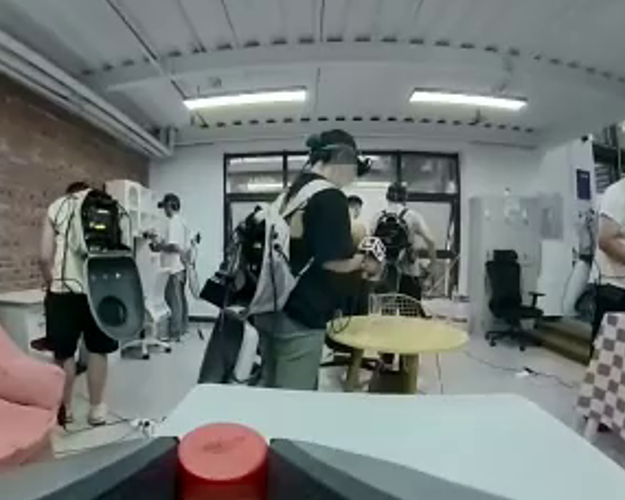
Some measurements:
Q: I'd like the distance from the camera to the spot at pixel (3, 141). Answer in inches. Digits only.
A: 74.3
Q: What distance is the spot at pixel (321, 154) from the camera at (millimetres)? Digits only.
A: 1396
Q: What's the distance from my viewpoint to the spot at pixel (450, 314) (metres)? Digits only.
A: 4.595
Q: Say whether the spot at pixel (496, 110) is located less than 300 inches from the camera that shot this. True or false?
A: True
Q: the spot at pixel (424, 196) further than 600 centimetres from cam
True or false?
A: False
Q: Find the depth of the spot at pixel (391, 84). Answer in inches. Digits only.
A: 144.4
